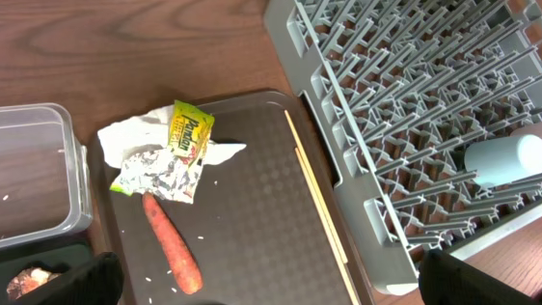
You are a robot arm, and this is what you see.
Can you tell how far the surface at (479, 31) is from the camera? about 60.2 centimeters
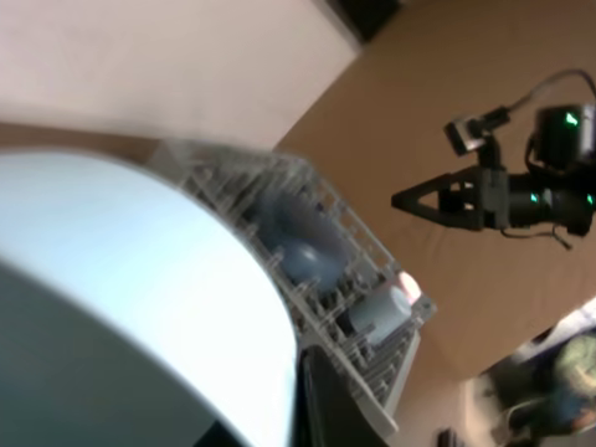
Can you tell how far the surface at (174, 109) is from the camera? about 71.5 centimeters
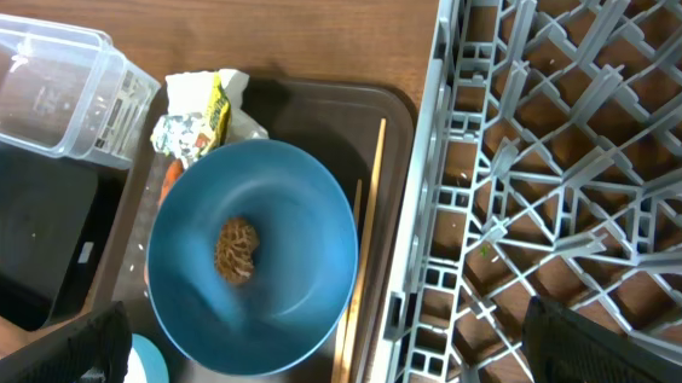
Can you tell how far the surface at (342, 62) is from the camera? about 40.2 centimeters
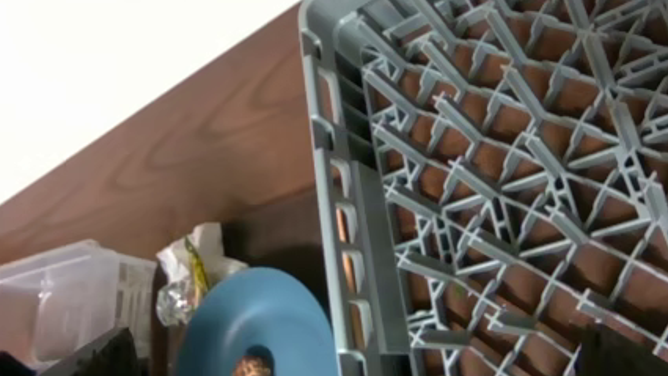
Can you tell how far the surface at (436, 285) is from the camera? about 41.3 centimeters
